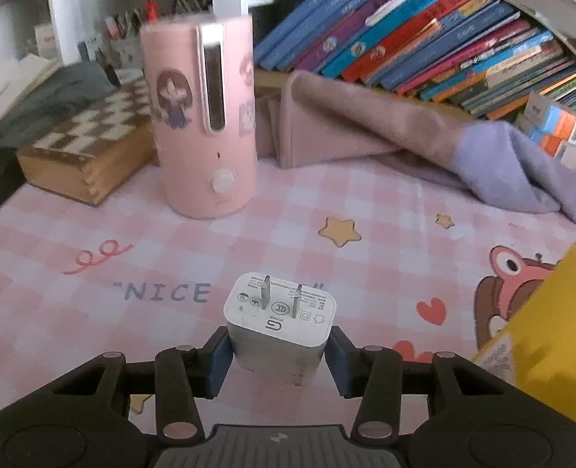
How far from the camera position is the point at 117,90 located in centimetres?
41.1

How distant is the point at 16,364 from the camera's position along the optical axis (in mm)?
167

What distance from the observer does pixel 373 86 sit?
441 mm

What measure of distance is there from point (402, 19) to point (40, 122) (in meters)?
0.507

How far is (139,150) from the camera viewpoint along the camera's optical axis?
1.062ft

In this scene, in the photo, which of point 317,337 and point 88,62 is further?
point 88,62

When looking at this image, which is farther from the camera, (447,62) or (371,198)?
(447,62)

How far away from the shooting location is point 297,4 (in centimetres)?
40.1

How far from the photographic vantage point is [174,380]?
2.94 inches

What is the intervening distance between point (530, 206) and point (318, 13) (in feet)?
1.219

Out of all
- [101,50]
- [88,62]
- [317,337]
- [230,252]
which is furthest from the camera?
[101,50]

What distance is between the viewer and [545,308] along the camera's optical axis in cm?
12.5

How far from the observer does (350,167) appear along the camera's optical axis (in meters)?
0.350

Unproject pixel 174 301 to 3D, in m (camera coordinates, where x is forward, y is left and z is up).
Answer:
(0.220, 0.080, -0.047)

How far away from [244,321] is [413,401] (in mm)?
129

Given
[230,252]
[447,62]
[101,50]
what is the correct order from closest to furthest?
[230,252], [447,62], [101,50]

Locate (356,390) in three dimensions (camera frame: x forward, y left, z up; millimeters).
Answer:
(91, -21, -47)

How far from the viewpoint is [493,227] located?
0.979 ft

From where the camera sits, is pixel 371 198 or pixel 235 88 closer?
pixel 235 88

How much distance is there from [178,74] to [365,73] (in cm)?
31.8

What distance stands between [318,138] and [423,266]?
0.558 ft

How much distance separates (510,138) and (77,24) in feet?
2.605

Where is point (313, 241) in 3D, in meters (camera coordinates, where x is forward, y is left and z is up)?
(0.268, -0.020, -0.006)
